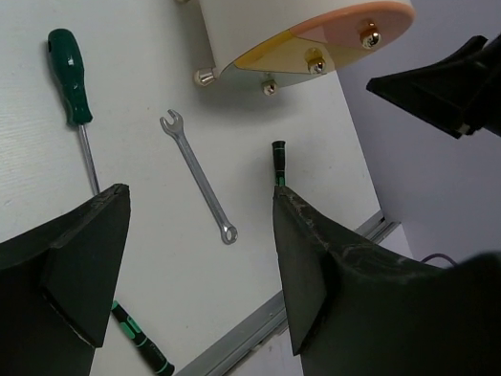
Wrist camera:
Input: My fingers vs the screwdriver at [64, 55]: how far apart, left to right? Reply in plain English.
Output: Something like 14.4 centimetres left.
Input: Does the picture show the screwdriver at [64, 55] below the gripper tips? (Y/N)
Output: N.
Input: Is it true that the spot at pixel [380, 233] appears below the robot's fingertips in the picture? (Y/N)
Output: Y.
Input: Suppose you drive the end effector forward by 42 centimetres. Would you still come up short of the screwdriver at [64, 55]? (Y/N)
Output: N
